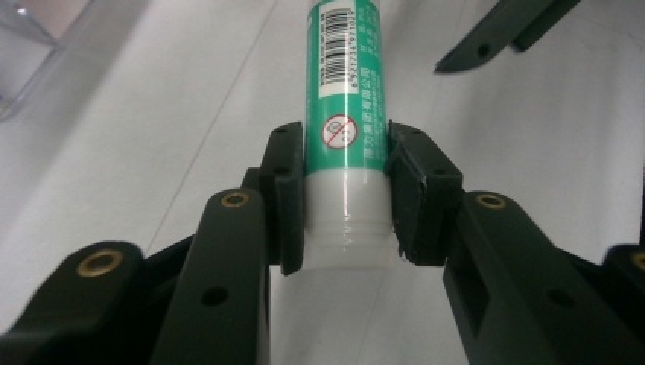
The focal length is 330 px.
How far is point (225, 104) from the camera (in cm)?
15.0
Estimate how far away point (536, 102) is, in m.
0.166
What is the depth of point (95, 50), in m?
0.150
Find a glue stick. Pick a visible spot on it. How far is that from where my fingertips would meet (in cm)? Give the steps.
Where the fingertips would meet: pixel (337, 168), depth ≈ 10.8 cm
Glue stick: pixel (347, 204), depth ≈ 7.7 cm
Ahead = object depth − fingertip depth = 7.7 − 10.8 = -3.1 cm
Right of the fingertips ≈ 0.1 cm
Down from the fingertips ≈ 1.0 cm
Distance = √(ahead² + right² + down²) = √((-3.1)² + 0.1² + 1.0²) = 3.3 cm
